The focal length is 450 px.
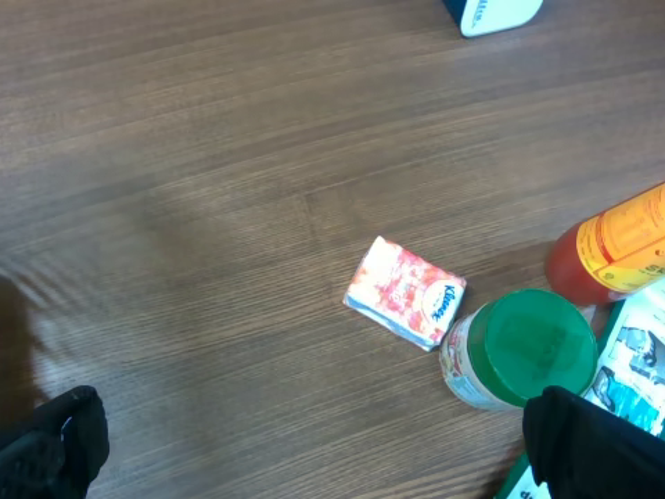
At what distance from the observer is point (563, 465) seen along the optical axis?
8.6 centimetres

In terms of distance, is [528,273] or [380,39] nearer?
[528,273]

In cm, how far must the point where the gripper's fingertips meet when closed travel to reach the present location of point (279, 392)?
22.8

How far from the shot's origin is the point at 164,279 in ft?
1.093

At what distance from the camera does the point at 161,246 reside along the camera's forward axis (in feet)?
1.122

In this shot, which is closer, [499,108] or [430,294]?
[430,294]

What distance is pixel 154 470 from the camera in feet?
0.943

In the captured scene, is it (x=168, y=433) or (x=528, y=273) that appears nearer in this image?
(x=168, y=433)

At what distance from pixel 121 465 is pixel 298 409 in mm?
120

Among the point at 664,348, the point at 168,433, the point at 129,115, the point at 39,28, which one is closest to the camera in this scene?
the point at 168,433

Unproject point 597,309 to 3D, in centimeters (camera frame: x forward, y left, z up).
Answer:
(35.1, -20.6, -4.7)

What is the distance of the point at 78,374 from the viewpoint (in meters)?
0.304

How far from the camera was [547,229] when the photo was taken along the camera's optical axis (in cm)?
37.4

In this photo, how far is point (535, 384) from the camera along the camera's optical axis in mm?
245

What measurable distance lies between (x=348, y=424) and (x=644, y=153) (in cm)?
35.8

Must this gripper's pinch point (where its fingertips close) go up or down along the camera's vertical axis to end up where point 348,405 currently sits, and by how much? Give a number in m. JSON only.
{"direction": "down", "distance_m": 0.074}

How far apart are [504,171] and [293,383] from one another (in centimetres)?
25.1

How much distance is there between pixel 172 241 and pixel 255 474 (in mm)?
178

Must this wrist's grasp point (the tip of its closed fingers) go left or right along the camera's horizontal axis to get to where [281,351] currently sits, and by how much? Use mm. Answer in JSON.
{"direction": "left", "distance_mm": 33}

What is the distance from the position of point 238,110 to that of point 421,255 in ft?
0.660

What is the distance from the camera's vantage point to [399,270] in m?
0.323

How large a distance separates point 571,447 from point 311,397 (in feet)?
0.803

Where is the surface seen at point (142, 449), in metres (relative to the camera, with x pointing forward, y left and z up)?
(0.291, 0.125, -0.132)

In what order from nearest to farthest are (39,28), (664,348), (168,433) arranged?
(168,433)
(664,348)
(39,28)

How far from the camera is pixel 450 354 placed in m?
0.297

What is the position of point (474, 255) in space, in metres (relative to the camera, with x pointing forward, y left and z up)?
(0.360, -0.113, -0.005)

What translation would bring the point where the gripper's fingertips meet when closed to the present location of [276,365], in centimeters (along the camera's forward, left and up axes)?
(22.2, 3.7, -4.8)
